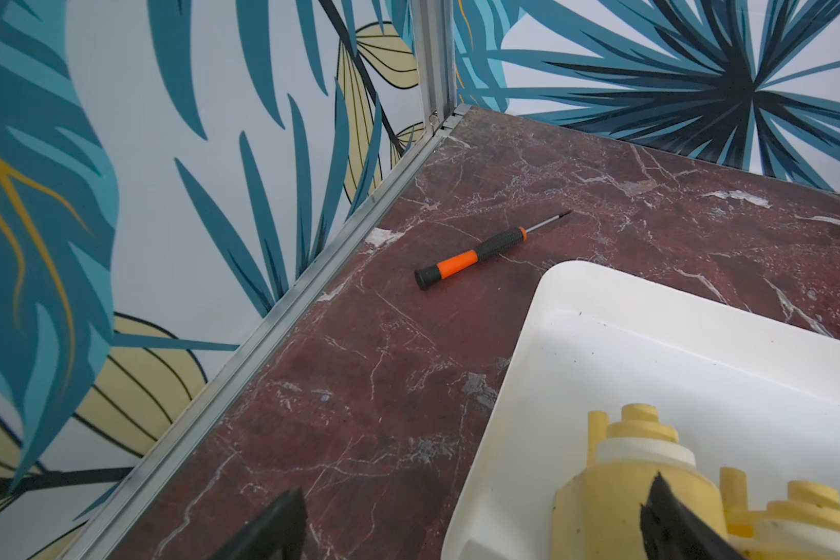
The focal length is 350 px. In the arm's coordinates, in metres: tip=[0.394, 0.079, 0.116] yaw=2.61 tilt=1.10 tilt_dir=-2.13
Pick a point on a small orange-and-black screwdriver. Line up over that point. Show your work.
Small orange-and-black screwdriver: at (504, 240)
Going straight down, the gripper lands at: (465, 531)
Offset right in the picture ≈ 0.031 m
Offset up in the picture ≈ 0.184 m
Picture right, in the arm's axes = (cos(yaw), sin(yaw)) = (cos(2.61), sin(2.61)) = (-0.862, 0.507)
Picture up, in the arm's axes = (-sin(yaw), cos(yaw)) = (-0.507, -0.862)
Move = offset right × picture right + offset up × picture up = 0.031 × (-0.862, 0.507) + 0.184 × (-0.507, -0.862) = (-0.120, -0.143) m
Target = tip + move = (0.394, 0.079) + (-0.120, -0.143) = (0.274, -0.064) m
Distance to move = √((-0.120)² + (-0.143)²) = 0.187 m
Lined up before the move (within 0.02 m)? 0.187 ≥ 0.02, so no
